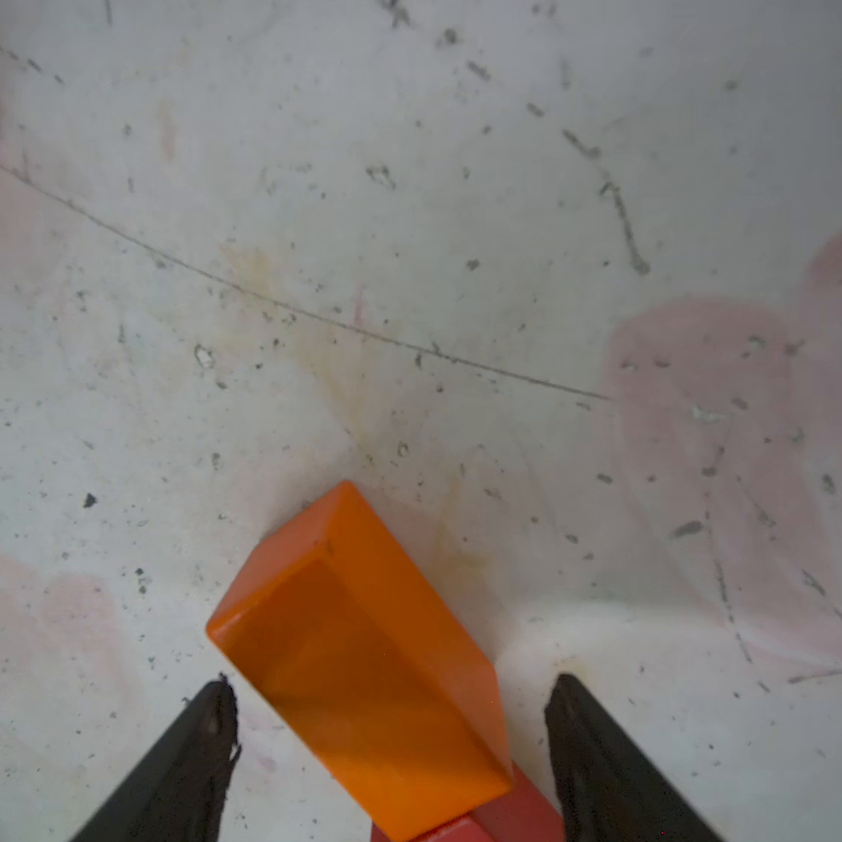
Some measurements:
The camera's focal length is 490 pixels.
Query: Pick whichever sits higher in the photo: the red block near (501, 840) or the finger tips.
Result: The finger tips are higher in the photo.
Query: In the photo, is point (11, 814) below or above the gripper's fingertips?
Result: In the photo, point (11, 814) is below the gripper's fingertips.
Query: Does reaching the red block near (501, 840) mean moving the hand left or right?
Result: Hmm, right.
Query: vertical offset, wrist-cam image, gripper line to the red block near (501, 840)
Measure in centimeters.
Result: 3.1 centimetres down in the wrist view.
